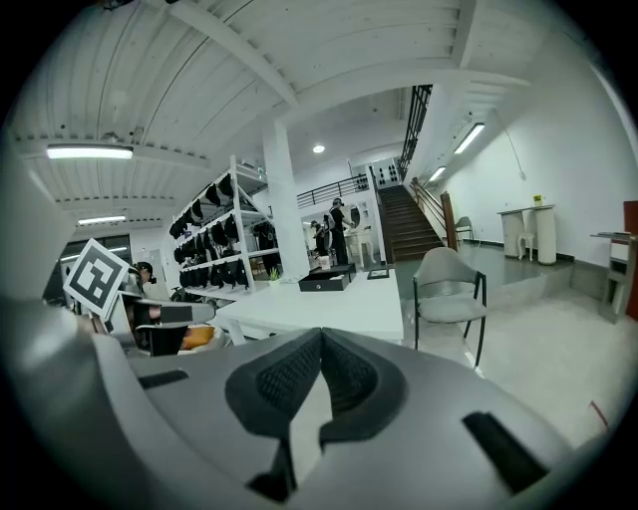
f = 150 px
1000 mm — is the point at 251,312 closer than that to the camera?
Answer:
Yes.
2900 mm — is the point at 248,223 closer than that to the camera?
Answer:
Yes.
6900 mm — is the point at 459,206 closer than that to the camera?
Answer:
Yes.
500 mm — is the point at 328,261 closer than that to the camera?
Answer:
No.
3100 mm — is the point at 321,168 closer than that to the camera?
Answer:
No.
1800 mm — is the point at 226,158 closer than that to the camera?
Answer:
No.
